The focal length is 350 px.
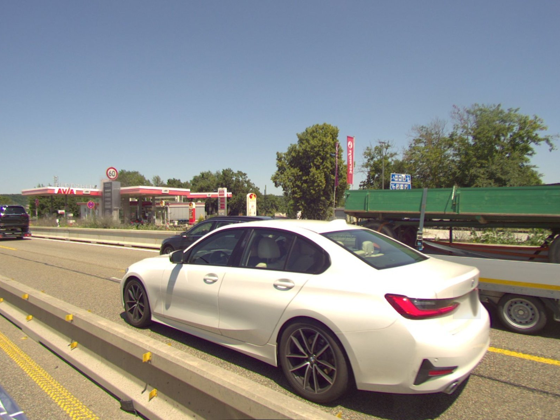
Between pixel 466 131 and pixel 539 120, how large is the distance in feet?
39.4

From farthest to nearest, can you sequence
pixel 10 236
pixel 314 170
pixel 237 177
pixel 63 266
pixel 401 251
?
pixel 237 177 > pixel 314 170 > pixel 10 236 > pixel 63 266 > pixel 401 251

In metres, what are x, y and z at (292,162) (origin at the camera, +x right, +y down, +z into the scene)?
(1.36, -5.09, 38.15)

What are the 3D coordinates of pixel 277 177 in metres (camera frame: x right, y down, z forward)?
(-0.28, -3.34, 36.47)

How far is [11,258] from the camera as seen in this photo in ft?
41.1

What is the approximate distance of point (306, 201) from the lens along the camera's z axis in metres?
35.3

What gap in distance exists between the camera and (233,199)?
77991 mm

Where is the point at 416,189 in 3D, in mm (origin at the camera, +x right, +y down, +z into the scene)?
(2080, -308, 5424)

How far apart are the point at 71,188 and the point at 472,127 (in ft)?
166

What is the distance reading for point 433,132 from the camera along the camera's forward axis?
47.6 meters

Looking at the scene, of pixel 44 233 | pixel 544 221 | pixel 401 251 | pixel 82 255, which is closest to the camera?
pixel 401 251

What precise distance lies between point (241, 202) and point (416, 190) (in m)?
71.9

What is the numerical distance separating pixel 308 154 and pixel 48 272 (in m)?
28.4

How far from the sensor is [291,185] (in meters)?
35.6

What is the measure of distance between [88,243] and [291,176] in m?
20.9

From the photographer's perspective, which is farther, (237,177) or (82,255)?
(237,177)

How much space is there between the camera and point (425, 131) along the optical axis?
48.4 metres

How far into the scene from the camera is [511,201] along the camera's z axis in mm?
4690

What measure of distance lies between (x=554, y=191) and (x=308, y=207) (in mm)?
30650

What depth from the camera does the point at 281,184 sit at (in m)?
36.4

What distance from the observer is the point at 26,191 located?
163 feet

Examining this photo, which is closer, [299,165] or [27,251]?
[27,251]
